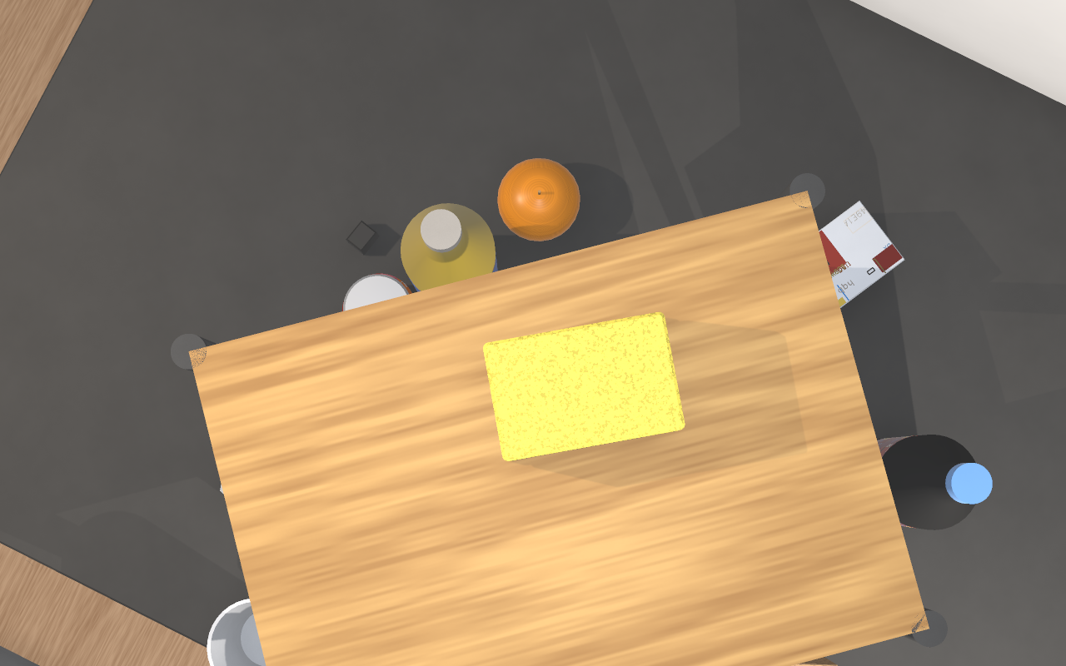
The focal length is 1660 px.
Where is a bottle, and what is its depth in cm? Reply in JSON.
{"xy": [446, 246], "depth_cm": 121.8}
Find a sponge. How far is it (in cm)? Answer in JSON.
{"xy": [583, 386], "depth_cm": 95.9}
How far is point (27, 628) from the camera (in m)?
2.211
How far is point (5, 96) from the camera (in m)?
2.270
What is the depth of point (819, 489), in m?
0.986
